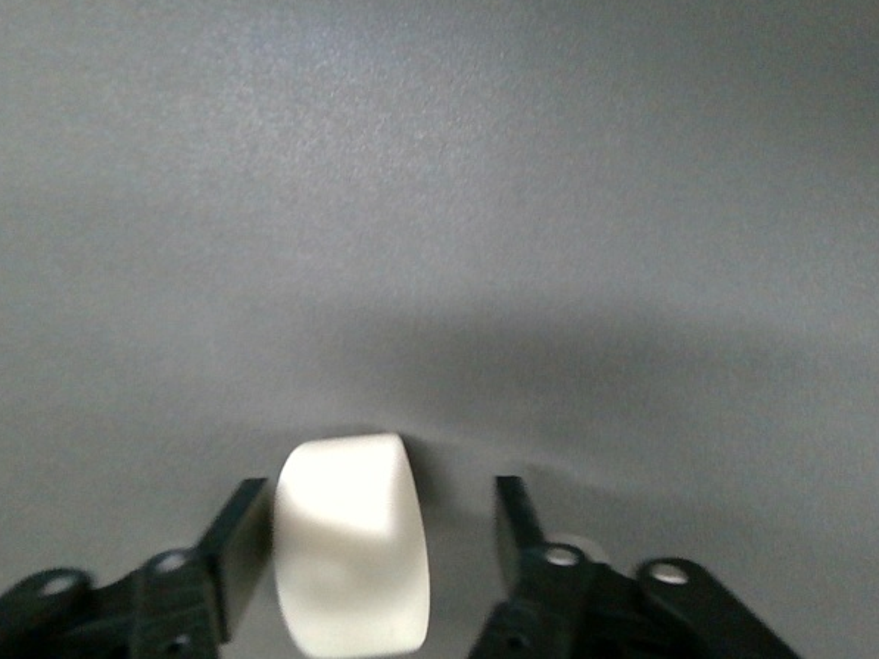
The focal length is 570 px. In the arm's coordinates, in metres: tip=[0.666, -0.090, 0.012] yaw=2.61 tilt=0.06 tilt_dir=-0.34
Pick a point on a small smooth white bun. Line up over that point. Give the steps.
Small smooth white bun: pixel (354, 561)
Spot straight below the gripper: (384, 527)
Offset right in the picture ≈ -0.005 m
Offset up in the picture ≈ 0.001 m
Picture right, in the arm's axes = (cos(yaw), sin(yaw)) = (cos(2.61), sin(2.61)) = (-0.862, 0.507)
Picture up, in the arm's axes = (-sin(yaw), cos(yaw)) = (-0.507, -0.862)
Move = offset right × picture right + offset up × picture up = -0.005 × (-0.862, 0.507) + 0.001 × (-0.507, -0.862) = (0.004, -0.003) m
Target = tip + move = (0.666, -0.090) + (0.004, -0.003) = (0.670, -0.093) m
Length of the move = √(0.004² + (-0.003)²) = 0.005 m
Lined up to begin with (within 0.02 m)? 0.005 < 0.02, so yes
